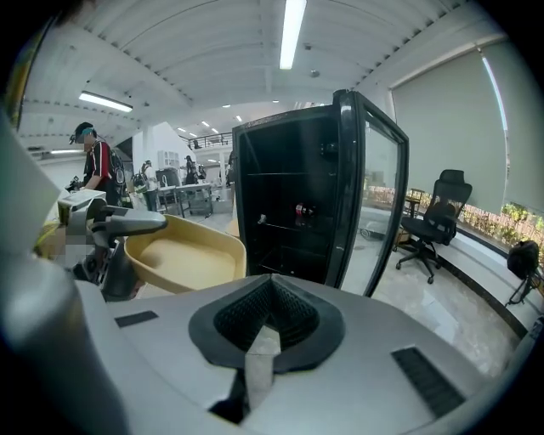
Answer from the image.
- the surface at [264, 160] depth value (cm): 44
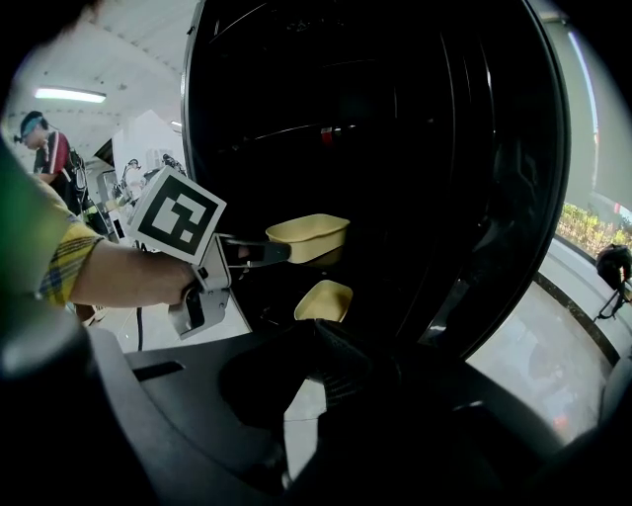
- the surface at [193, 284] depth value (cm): 12
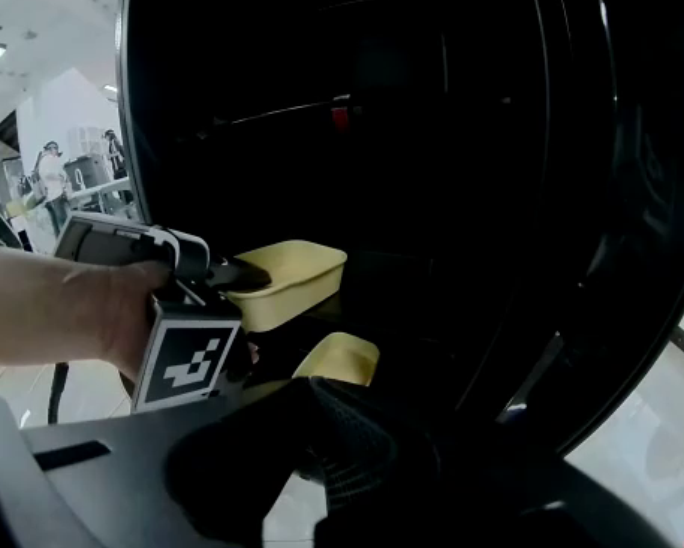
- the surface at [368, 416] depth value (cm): 8
